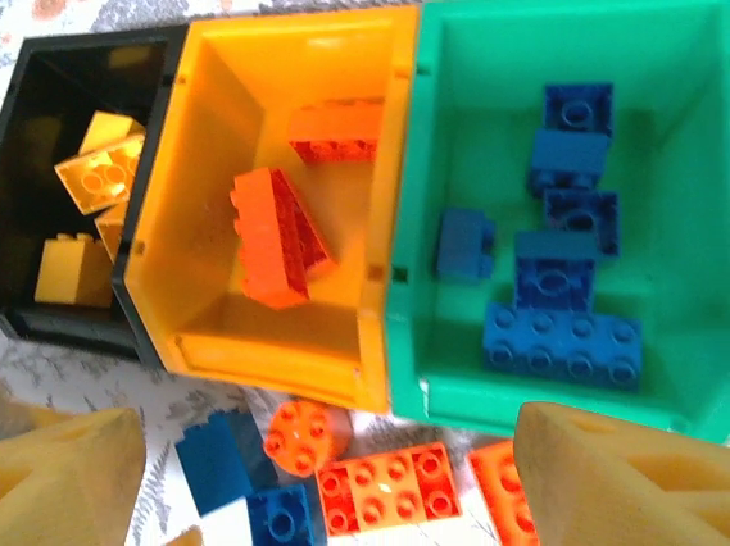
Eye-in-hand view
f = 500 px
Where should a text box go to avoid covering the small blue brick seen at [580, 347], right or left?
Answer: left
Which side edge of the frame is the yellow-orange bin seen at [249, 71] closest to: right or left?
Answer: left
